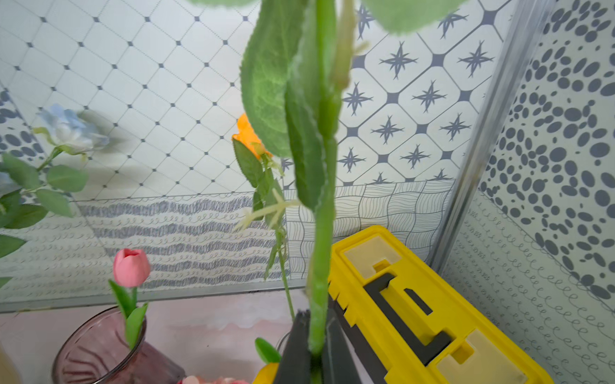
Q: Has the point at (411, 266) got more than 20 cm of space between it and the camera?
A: Yes.
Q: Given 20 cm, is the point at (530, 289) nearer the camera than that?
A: No.
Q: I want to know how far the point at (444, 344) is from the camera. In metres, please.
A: About 0.335 m from the camera.
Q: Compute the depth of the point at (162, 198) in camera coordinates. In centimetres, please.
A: Roughly 48.9 cm from the viewpoint.
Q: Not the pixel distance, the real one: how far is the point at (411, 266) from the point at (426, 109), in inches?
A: Close to 10.8 in.
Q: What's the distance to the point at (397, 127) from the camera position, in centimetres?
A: Somewhere near 44.8 cm.
